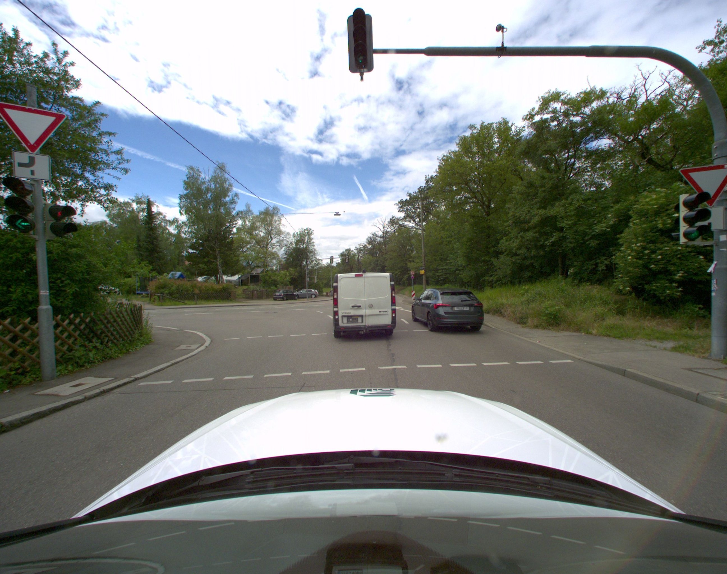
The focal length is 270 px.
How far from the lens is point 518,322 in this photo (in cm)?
1004

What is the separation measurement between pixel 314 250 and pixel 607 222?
52489 millimetres

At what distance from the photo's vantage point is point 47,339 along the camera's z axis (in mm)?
4751

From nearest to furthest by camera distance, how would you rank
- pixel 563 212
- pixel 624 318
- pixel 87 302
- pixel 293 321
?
pixel 87 302 → pixel 624 318 → pixel 293 321 → pixel 563 212

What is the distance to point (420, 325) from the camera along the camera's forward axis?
1038 cm

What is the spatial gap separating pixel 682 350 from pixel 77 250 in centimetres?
1220

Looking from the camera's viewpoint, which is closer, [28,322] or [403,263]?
[28,322]

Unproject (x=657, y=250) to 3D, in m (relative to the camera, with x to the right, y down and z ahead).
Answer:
(8.75, -1.03, 8.25)

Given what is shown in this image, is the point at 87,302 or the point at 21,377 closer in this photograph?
the point at 21,377

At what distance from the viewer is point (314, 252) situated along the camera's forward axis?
55251mm

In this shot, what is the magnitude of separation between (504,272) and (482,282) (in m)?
6.07

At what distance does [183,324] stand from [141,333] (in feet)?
17.8

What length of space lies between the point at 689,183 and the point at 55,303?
12.2 m

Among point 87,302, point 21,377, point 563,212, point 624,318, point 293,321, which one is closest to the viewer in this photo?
point 21,377

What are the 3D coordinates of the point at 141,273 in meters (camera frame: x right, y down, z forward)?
(-5.75, -0.30, 6.90)

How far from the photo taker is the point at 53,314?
546cm

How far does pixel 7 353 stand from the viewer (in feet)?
14.8

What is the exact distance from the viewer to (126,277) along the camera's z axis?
23.0 feet

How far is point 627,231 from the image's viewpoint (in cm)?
883

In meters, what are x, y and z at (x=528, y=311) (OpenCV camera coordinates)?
(5.71, 0.91, 9.71)

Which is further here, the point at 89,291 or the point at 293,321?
the point at 293,321

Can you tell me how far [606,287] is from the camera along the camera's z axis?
9211mm

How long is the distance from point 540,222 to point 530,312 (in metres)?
5.88
